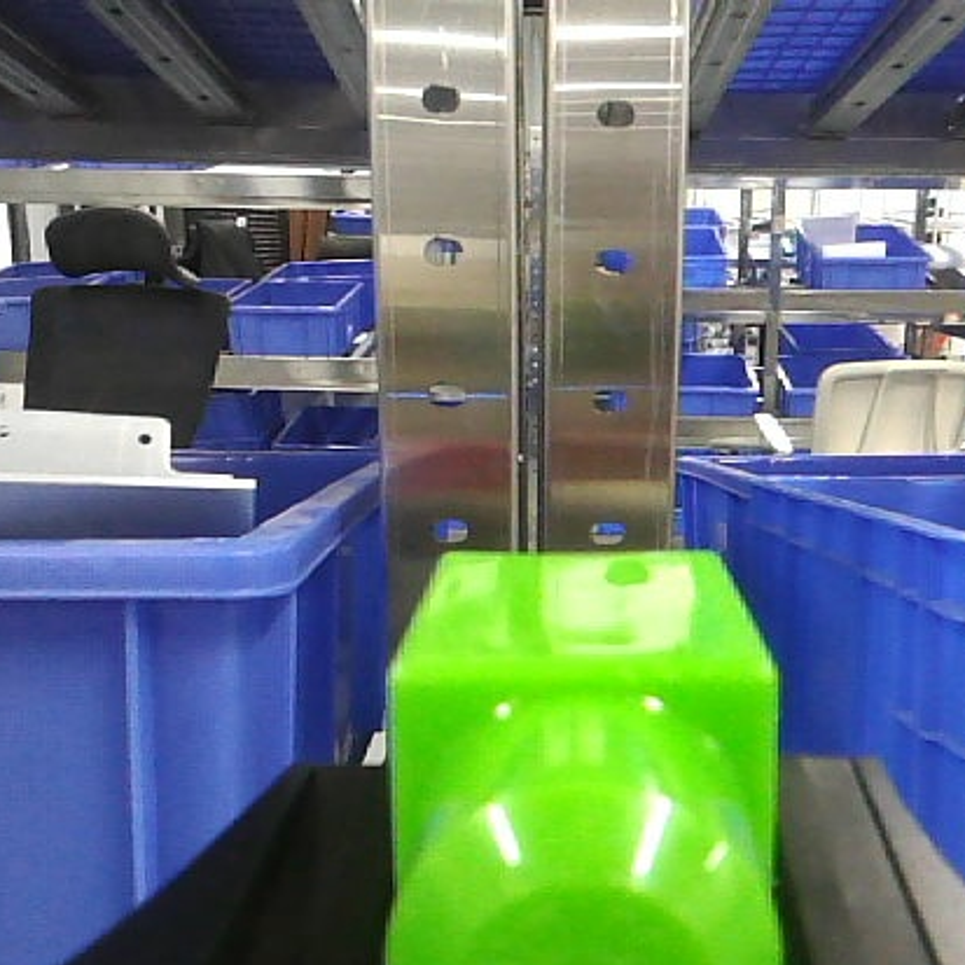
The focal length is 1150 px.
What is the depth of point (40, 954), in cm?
35.8
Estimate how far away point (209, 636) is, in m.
0.347
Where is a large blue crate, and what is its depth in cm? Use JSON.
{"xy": [66, 711], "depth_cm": 34.6}
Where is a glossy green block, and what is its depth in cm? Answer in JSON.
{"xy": [585, 940], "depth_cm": 7.5}
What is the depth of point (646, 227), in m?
0.402
